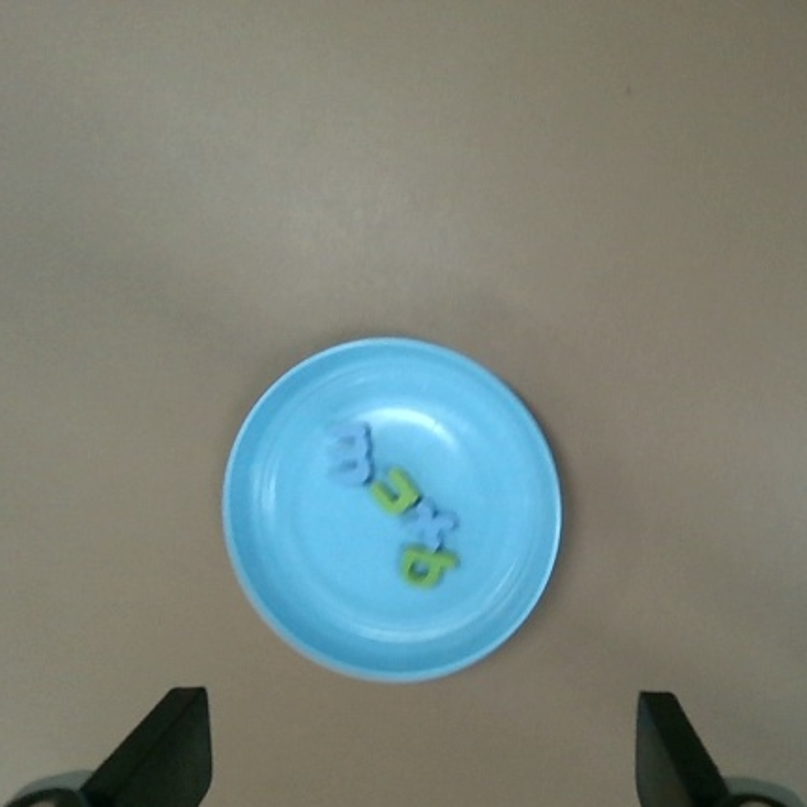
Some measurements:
[request] Verify: width of the blue plate seen at (394, 500) > 50 centimeters?
A) No
B) Yes
[reply] A
